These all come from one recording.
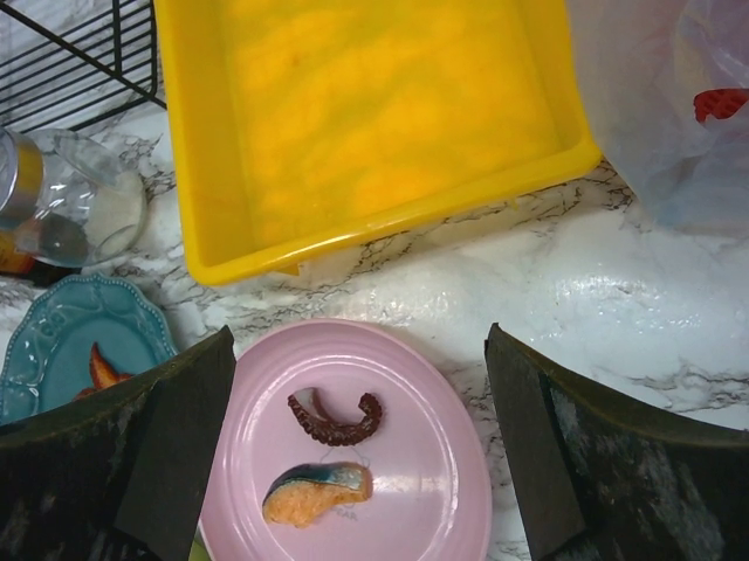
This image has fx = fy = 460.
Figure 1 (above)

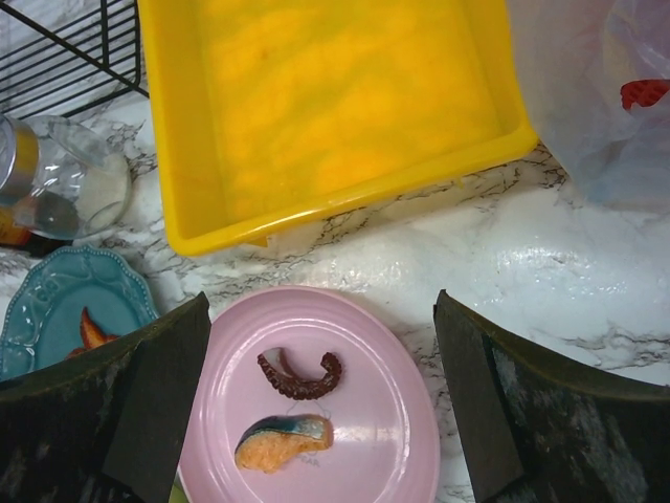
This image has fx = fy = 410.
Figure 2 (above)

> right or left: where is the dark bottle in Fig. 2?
left
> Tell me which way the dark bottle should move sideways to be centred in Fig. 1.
right
